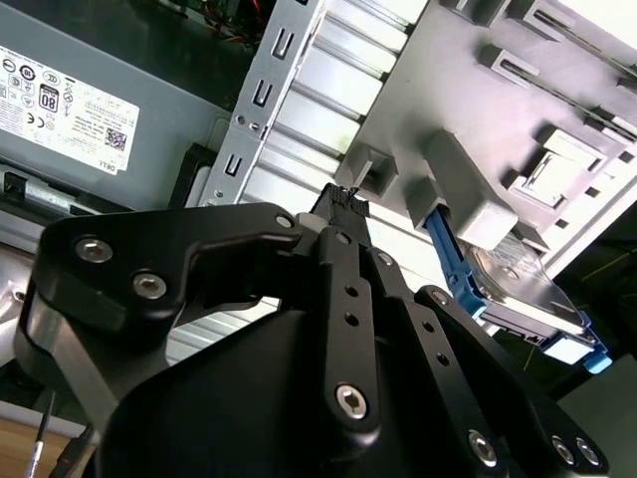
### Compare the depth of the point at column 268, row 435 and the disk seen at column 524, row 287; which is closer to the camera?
The point at column 268, row 435.

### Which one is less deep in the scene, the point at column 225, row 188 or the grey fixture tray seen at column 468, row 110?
The point at column 225, row 188.

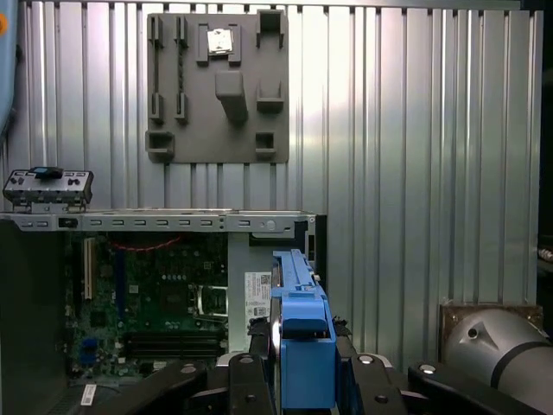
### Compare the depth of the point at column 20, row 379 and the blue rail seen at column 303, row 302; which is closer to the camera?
The blue rail seen at column 303, row 302.

